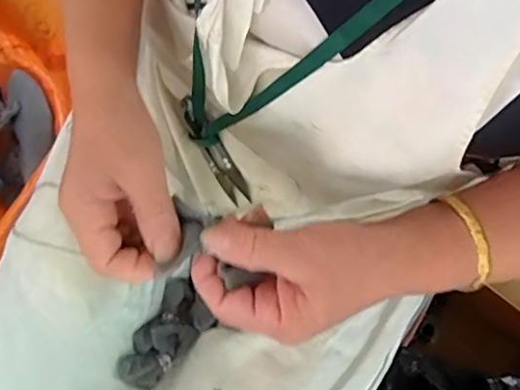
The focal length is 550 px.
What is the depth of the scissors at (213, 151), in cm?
45.0
